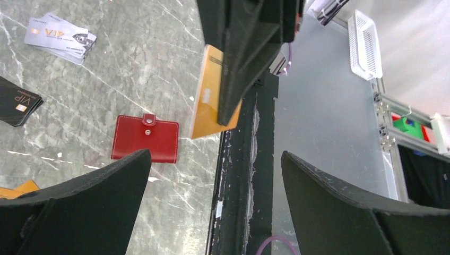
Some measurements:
[request] If the gripper needs to reach the thin credit card @ 50,34, does it go left or right from the camera's viewpoint?
[reply] left
[request] To slip past the thin credit card @ 50,34 without contact, should the gripper travel along the left or right part of the frame?
[reply] right
